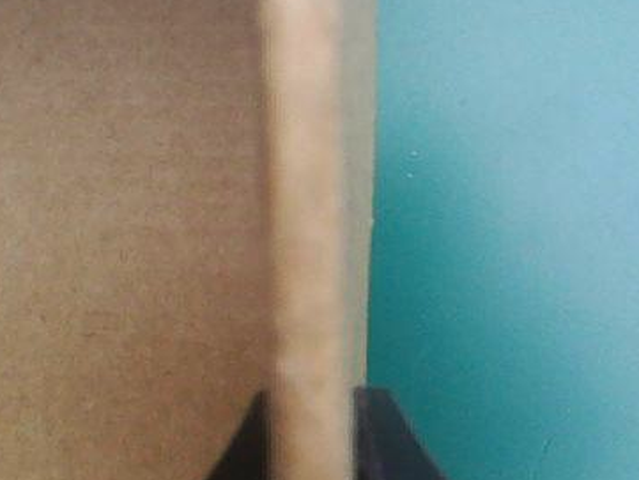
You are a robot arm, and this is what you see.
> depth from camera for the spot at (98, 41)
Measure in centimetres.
15.7cm
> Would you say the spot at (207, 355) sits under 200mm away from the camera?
Yes
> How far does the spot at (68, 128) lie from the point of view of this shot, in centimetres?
15.9cm
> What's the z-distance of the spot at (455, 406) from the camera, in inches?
10.4in
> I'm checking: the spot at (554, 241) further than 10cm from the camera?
Yes
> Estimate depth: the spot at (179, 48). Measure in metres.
0.156m
